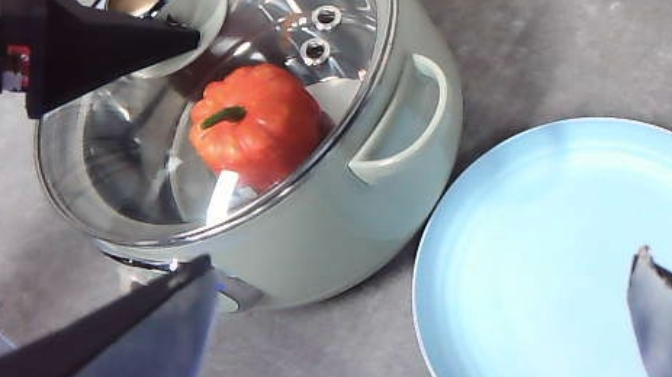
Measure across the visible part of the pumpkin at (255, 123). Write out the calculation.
Physical span ~ 7.7 cm
Opposite edges: (210, 169), (298, 81)
Apparent span = sqrt((298 - 210)**2 + (169 - 81)**2) = 124 px
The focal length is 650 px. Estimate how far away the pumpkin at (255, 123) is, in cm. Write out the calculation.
Distance = focal length * physical span / apparent span = 650 * 7.7 / 124 = 40.4 cm
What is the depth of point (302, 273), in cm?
37.5
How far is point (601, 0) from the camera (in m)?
0.470
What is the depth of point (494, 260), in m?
0.407
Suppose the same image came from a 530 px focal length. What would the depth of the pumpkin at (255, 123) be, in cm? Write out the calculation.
Distance = focal length * physical span / apparent span = 530 * 7.7 / 124 = 32.9 cm
